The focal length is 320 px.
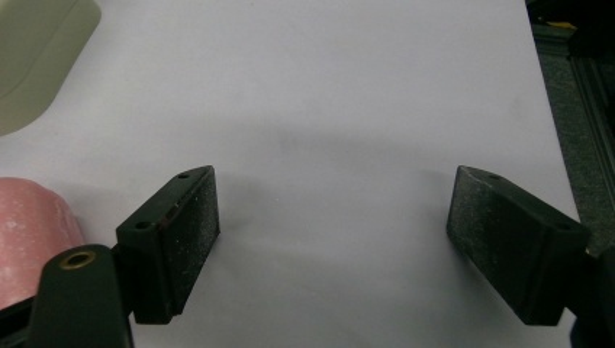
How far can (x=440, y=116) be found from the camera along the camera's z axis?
125 millimetres

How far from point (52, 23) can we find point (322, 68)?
112 mm

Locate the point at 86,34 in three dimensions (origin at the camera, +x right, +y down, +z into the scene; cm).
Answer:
(-10.2, -6.5, 14.4)

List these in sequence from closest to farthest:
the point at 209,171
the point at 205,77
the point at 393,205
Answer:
the point at 209,171, the point at 393,205, the point at 205,77

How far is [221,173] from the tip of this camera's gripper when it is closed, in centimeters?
4.1

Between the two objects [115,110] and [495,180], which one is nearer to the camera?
[495,180]

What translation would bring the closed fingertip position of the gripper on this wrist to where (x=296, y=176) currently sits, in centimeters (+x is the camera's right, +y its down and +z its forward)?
(-1.2, -0.8, 0.1)

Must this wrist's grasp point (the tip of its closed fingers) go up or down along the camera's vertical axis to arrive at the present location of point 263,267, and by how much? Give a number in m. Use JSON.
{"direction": "down", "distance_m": 0.021}

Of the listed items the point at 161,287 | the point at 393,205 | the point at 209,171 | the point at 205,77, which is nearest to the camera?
the point at 161,287

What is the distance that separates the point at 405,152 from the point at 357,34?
6.5 centimetres

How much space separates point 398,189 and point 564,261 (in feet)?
0.179

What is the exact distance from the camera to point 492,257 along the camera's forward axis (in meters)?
0.075

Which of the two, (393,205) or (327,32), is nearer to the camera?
(393,205)

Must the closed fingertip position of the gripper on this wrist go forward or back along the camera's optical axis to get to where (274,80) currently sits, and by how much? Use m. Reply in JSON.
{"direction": "forward", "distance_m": 0.021}

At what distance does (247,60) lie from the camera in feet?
0.455

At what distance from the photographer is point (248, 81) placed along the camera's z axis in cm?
13.3

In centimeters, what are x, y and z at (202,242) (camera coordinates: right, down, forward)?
(-2.7, 1.8, 8.1)

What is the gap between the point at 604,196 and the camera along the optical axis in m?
0.838

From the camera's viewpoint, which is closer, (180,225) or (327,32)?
(180,225)

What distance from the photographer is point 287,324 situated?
9.2 cm

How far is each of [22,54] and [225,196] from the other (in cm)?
9.4

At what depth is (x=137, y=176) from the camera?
0.114m

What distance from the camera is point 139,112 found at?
12.6 centimetres

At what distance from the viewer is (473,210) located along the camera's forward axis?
0.267ft

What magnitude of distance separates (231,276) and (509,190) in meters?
0.080

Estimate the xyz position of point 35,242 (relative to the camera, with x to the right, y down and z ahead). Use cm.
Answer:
(-6.9, 1.7, 7.9)

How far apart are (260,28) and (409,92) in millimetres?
76
